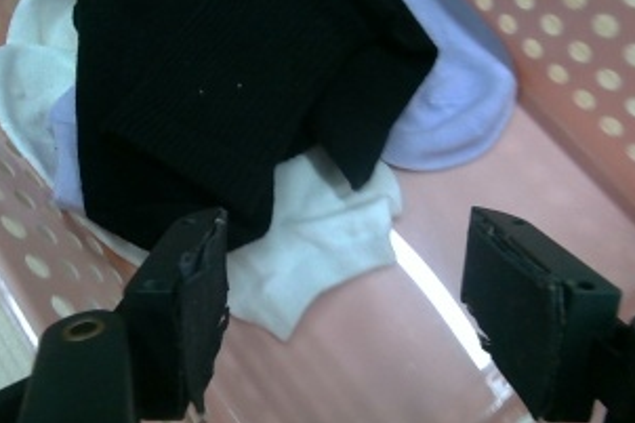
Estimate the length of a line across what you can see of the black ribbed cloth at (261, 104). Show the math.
Physical size ~ 13.5 cm
Opposite edges: (79, 109), (409, 100)
Size in the image = sqrt((409 - 79)**2 + (109 - 100)**2) = 330 px
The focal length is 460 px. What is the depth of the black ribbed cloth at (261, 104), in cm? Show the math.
Distance from the camera = focal length * physical size / size in the image = 460 * 13.5 / 330 = 18.8 cm
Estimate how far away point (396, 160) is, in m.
0.201
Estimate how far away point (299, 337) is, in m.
0.191
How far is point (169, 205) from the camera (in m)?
0.173
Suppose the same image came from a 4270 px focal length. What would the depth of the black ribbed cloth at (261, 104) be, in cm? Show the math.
Distance from the camera = focal length * physical size / size in the image = 4270 * 13.5 / 330 = 174.7 cm
